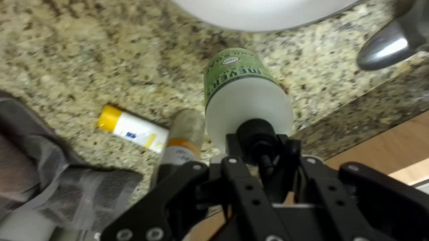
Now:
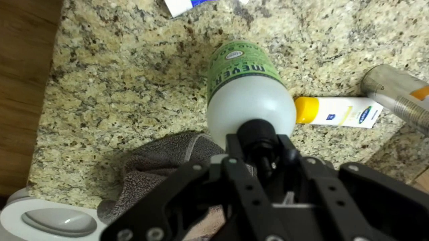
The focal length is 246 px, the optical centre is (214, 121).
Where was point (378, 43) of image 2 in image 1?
[185, 85]
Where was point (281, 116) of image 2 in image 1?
moved
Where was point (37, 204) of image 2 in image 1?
out of view
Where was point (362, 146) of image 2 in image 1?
hidden
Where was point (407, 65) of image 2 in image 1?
hidden
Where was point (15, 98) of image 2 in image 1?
out of view
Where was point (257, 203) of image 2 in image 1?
on the gripper
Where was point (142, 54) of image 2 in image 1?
out of view
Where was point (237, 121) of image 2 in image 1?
moved
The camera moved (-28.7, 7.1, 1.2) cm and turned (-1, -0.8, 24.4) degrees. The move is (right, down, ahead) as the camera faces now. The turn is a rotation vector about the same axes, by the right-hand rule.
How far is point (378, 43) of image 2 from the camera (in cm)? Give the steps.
Same point in image 1: (185, 85)
Lens distortion: small
Corrected for the turn = (185, 85) rotated by (1, 0.8, -24.4) degrees = (175, 95)
Shift in x = 175 − 378 = -203 px
Pixels from centre = 175 − 214 = -39 px
Depth = (focal length × move right − pixels from centre × move ahead) ÷ shift = (246 × (-28.7) − (-39) × 1.2) ÷ (-203) = (-7060.2 − (-46.8)) ÷ (-203) = -7013.4 ÷ (-203) = 34.5 cm
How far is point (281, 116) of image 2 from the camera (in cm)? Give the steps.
Same point in image 1: it moved, so can't triangulate
Depth ≈ 17.2 cm
